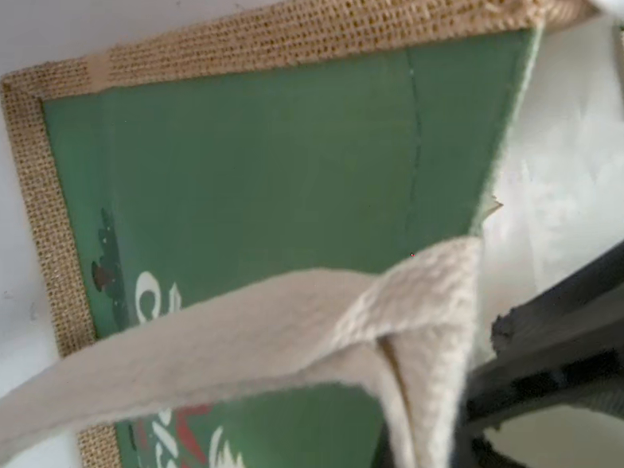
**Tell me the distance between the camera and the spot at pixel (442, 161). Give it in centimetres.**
8 cm

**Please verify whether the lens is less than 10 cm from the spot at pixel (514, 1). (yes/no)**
yes

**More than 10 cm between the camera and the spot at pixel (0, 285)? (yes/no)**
yes

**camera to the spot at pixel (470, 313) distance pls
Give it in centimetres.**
7 cm

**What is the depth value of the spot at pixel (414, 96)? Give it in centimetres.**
9 cm

